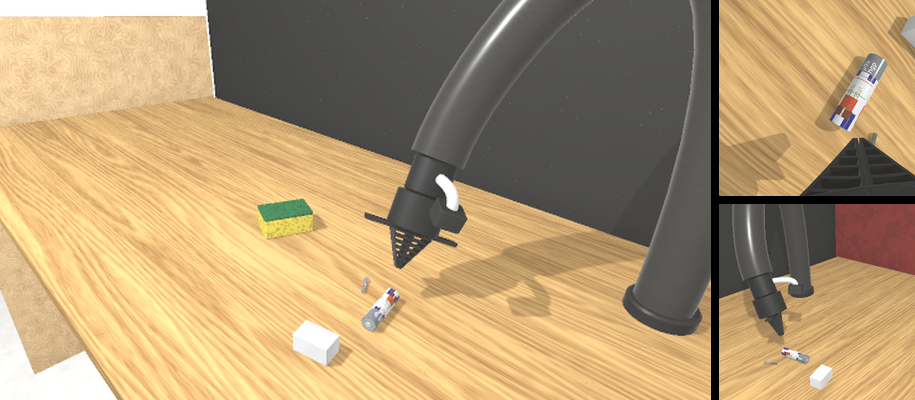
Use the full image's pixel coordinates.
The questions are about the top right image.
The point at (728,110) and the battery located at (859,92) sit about 11 cm from each other.
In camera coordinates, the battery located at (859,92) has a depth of 13 cm.
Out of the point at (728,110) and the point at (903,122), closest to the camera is the point at (728,110).
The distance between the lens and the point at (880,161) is 7 cm.
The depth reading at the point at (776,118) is 14 cm.
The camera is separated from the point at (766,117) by 14 cm.
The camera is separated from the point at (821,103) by 15 cm.
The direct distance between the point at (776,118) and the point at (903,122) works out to 13 cm.
